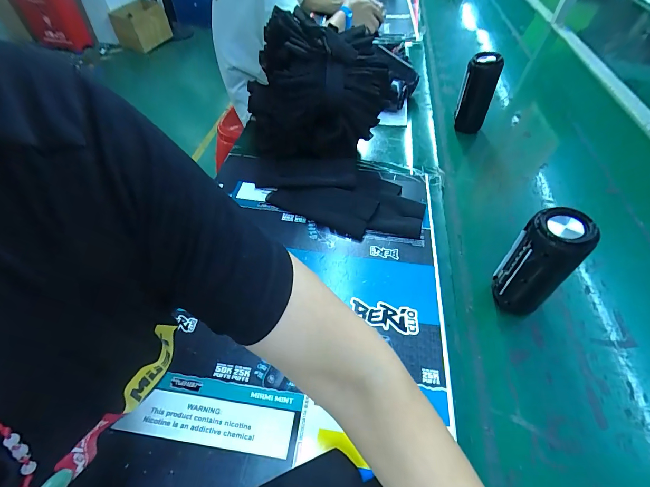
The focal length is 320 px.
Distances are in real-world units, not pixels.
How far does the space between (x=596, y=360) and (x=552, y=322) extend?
0.06m

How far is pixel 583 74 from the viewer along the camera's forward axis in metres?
1.10

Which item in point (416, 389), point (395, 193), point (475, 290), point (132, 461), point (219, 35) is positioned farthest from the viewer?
point (219, 35)

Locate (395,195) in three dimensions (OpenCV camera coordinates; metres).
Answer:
(0.117, -0.079, 0.535)

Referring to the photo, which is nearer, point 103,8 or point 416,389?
point 416,389

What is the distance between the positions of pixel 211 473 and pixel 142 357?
150mm

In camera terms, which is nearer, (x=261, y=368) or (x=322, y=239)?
(x=261, y=368)

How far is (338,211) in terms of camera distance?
1.624ft

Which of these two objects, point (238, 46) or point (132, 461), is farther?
point (238, 46)

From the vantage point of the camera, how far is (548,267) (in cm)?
35.6

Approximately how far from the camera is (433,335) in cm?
39.2

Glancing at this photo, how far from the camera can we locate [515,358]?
0.39 m

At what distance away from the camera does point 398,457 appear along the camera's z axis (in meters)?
0.23

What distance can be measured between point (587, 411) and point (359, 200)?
37.6 cm

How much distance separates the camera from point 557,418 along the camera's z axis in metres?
0.35

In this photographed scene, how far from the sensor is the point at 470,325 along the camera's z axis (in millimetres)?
418

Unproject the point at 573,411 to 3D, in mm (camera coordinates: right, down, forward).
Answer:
(268, 182, 351)

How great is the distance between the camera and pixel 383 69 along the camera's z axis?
50.0cm

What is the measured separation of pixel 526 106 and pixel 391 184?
1153 millimetres

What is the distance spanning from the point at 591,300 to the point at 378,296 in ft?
0.95

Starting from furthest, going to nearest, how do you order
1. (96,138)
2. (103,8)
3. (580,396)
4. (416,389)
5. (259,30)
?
(103,8) > (259,30) > (580,396) > (416,389) > (96,138)

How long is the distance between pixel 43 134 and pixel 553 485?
0.47 metres

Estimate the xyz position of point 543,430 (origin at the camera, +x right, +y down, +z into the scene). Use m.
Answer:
(0.228, 0.195, 0.338)
